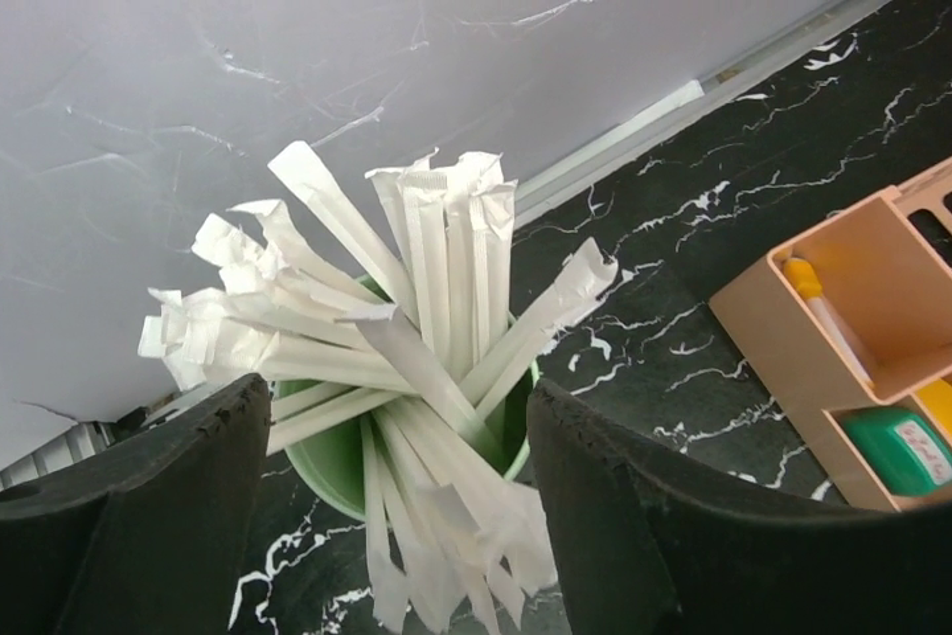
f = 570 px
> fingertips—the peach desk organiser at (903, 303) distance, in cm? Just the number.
29.6
